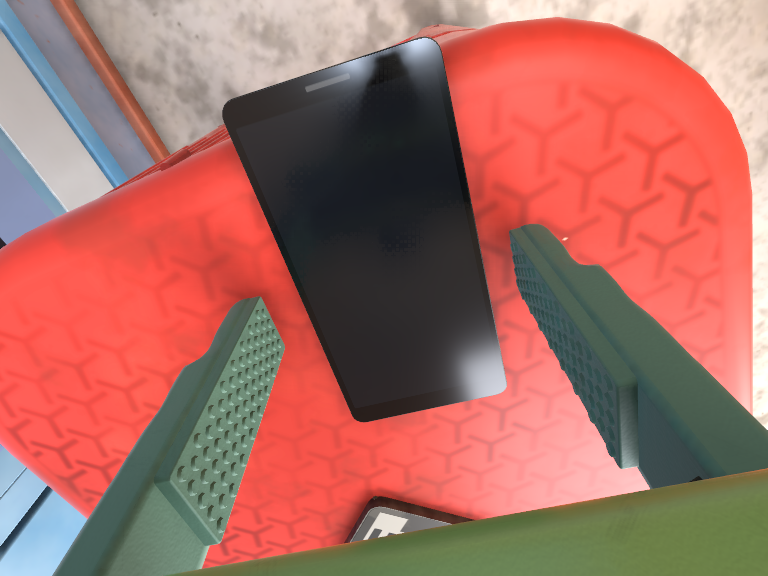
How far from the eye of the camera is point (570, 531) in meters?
0.04

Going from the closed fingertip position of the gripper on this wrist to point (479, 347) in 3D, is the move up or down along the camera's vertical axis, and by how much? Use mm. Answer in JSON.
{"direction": "down", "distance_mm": 23}

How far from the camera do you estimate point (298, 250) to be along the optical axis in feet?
0.47

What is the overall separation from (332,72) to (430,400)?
0.403ft

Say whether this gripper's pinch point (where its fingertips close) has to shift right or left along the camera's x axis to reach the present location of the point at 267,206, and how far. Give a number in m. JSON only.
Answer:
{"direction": "left", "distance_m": 0.038}

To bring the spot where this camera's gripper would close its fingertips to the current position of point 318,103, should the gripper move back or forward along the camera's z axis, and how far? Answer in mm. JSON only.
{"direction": "back", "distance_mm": 24}

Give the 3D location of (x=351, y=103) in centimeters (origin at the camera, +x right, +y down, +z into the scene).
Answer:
(-0.9, -5.2, 12.3)

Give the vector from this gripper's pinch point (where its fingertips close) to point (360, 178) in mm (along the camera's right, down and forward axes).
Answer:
(-9, -33, -13)

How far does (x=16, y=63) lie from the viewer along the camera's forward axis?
1.314 feet

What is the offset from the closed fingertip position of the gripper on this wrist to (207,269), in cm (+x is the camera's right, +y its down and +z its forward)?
(-6.2, -0.6, 0.4)

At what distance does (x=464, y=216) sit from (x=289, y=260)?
0.06 metres

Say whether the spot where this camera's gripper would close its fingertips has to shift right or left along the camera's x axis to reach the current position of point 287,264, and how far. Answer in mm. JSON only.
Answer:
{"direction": "left", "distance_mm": 34}

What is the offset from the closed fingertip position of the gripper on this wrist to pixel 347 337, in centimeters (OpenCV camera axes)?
(-1.5, 1.9, 1.5)

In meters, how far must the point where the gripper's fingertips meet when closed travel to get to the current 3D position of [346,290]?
0.02

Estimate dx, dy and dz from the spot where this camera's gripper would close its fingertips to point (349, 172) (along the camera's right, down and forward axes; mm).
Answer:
(-12, -34, -14)

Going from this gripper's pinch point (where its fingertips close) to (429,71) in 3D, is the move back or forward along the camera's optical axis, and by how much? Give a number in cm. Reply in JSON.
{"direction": "back", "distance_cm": 2.7}

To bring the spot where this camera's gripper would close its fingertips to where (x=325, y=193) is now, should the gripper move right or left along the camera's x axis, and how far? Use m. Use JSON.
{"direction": "left", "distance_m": 0.020}

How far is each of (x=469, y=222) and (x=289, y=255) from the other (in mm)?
60

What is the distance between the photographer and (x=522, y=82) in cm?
12.2

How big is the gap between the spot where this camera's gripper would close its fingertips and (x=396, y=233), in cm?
1.8
